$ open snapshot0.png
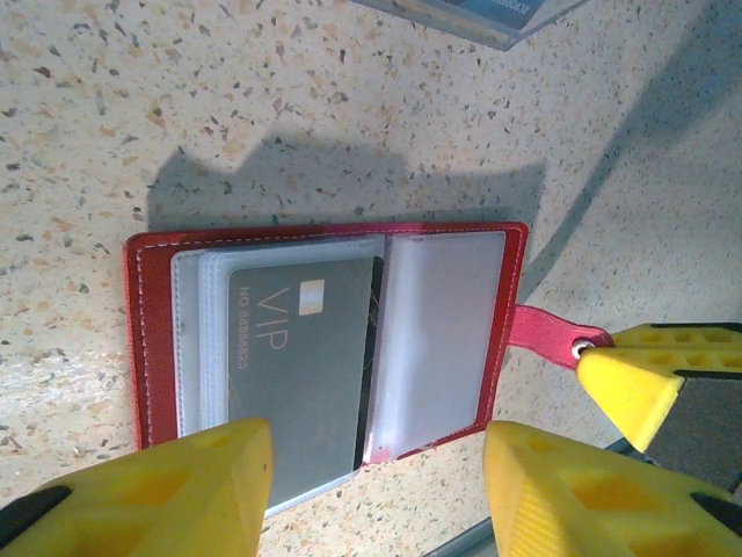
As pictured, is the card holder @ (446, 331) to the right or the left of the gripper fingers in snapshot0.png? Right
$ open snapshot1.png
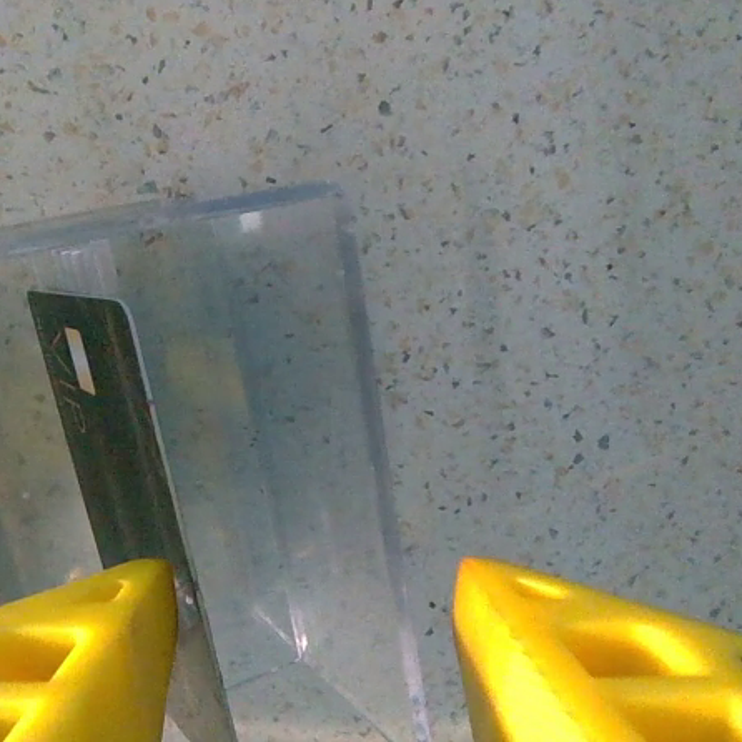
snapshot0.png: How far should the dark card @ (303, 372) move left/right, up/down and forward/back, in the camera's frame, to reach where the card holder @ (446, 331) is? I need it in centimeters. Right 5.3 cm, then up 0.8 cm, then forward 4.1 cm
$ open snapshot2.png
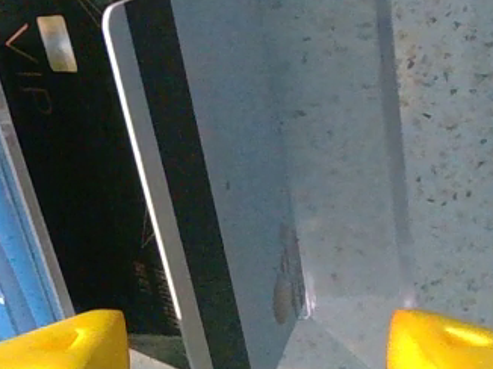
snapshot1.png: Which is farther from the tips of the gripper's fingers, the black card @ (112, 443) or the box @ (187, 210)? The box
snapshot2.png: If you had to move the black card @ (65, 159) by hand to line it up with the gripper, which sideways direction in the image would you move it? Right
